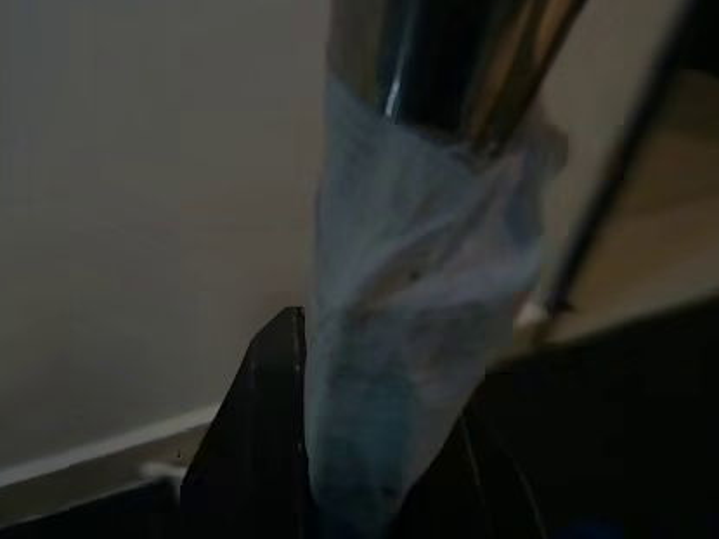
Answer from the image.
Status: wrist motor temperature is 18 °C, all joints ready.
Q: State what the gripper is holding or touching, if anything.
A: It seems to be holding or touching a pale bluish, cloth-like wrap below a shiny metal tube.
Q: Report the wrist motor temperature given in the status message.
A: The wrist motor temperature is 18 °C.
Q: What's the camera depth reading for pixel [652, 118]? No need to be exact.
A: 72 cm.
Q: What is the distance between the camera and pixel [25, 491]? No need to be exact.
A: 65 cm.
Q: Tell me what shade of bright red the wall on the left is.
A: It's not red; it's a dull grey.
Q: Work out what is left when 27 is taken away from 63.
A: 36
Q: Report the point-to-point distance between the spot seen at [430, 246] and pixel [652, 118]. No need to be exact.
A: 74 cm.
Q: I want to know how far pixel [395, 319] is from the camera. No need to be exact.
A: 6 cm.
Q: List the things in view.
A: Shiny metal tube, pale bluish wrap, dark gripper fingers, wall, baseboard
